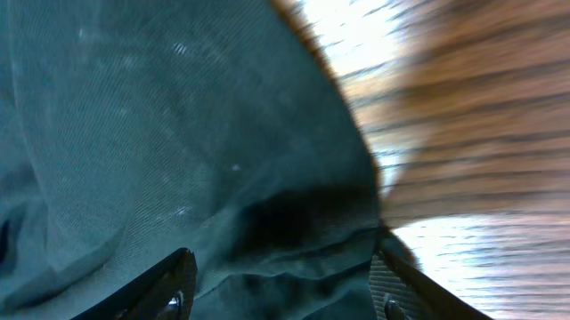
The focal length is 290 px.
- What distance is the spot at pixel (x=435, y=68) from the camera at? Reply in plain English.
- 0.08 m from the camera.
- What distance is the spot at pixel (x=517, y=124) from the camera at? Reply in plain English.
- 0.07 m from the camera.
- What distance is the spot at pixel (x=163, y=46) from the camera at? Reply in plain English.
- 0.09 m from the camera.
- What distance is the spot at pixel (x=479, y=37) from the camera at? Reply in plain English.
- 0.07 m from the camera.
- What distance is the spot at pixel (x=471, y=268) from the camera at? Reply in plain English.
- 0.10 m from the camera.
